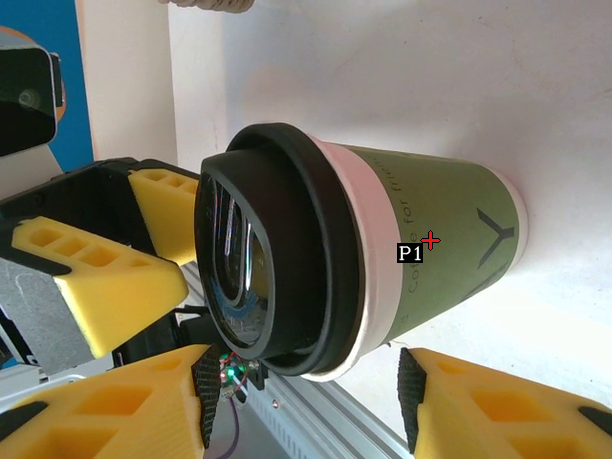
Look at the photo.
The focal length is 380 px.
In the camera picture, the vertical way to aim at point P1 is up.
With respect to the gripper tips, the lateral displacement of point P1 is 4 centimeters to the right.
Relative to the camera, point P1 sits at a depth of 12 centimeters.
